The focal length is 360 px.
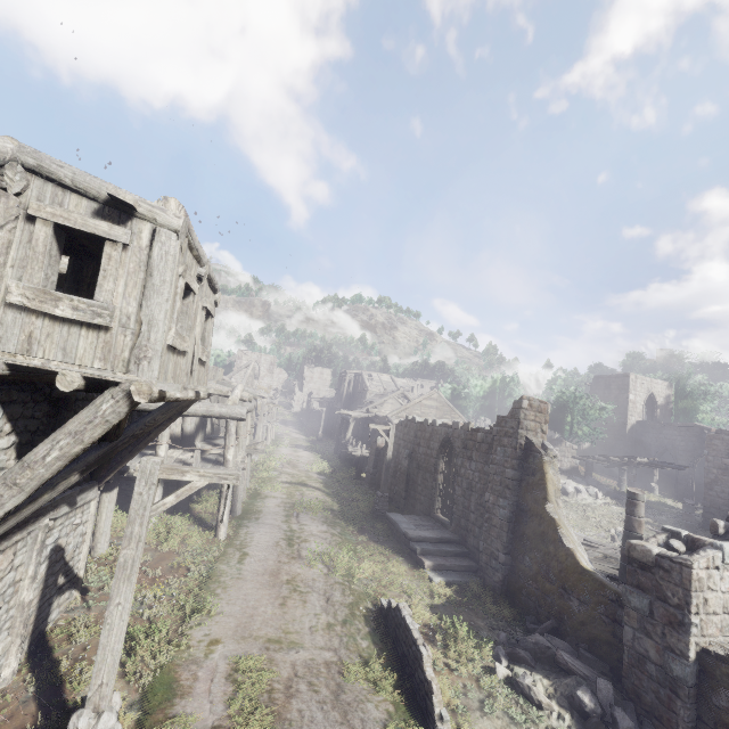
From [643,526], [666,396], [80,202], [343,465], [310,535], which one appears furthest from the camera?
[666,396]

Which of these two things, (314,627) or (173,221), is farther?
(314,627)

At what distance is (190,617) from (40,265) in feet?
27.9

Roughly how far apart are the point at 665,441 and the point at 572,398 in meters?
9.12

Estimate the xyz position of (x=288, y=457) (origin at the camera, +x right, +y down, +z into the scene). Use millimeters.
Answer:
(-6825, 8365, 32844)

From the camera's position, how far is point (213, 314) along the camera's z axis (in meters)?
9.66

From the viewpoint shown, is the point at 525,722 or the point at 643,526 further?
the point at 643,526

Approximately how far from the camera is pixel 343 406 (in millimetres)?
58406

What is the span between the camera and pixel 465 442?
16438 millimetres

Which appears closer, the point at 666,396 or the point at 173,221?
the point at 173,221

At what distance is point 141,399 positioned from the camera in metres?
5.35

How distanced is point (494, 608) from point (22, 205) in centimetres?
1496

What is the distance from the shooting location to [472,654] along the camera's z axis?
31.1ft

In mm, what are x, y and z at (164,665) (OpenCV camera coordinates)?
(-4109, 6193, 7492)

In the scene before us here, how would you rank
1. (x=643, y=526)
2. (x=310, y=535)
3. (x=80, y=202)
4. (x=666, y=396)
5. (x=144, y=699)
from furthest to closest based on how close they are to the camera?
1. (x=666, y=396)
2. (x=310, y=535)
3. (x=643, y=526)
4. (x=144, y=699)
5. (x=80, y=202)

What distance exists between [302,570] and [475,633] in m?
5.45

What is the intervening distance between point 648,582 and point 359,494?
52.4ft

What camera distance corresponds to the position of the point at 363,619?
9.95 metres

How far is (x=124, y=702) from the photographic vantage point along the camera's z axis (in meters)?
6.53

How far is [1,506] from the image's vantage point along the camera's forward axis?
16.1 feet

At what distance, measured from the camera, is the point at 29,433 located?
6.44 m

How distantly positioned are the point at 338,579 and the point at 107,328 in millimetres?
10149

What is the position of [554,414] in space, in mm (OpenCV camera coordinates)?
(17382, 4541, 33406)
